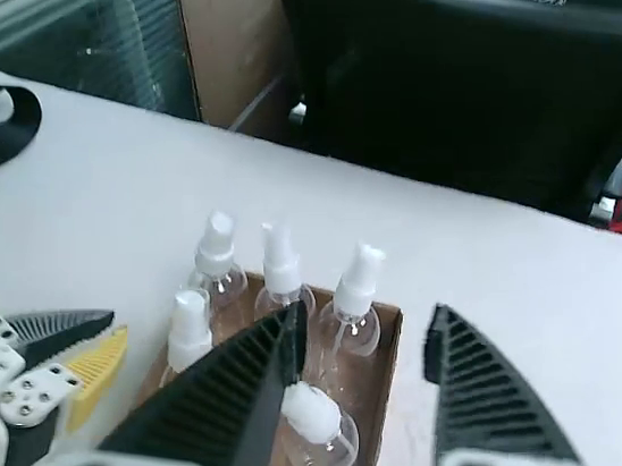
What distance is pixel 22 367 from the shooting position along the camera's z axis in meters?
0.252

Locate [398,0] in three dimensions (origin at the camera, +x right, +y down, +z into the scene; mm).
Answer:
(85, -225, 495)

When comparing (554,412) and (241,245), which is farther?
(241,245)

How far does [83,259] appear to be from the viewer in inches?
18.48

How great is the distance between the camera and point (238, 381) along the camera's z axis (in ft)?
0.332

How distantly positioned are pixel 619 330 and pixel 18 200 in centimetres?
56.2

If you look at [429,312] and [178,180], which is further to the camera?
[178,180]

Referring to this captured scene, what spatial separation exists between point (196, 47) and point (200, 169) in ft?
2.219

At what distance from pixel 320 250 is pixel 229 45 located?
90.6 cm

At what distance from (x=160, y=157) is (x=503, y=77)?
0.370 m

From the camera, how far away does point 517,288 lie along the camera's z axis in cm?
43.9

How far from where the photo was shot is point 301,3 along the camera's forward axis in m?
0.573

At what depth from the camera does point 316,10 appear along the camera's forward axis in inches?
22.25

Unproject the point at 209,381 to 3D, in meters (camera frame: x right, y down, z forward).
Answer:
(-0.020, 0.029, 0.101)

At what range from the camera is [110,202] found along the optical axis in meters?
0.517

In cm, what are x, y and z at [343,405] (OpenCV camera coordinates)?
(2.3, 12.4, 36.6)

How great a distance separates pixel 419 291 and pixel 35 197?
1.260ft

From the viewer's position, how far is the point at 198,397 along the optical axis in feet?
0.315

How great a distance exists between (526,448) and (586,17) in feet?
1.563

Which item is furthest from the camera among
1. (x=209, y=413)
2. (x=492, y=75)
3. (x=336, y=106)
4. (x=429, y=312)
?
(x=336, y=106)

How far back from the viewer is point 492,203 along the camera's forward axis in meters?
0.507

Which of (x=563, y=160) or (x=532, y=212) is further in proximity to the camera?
(x=563, y=160)

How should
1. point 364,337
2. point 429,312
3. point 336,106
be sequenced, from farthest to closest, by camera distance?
1. point 336,106
2. point 429,312
3. point 364,337
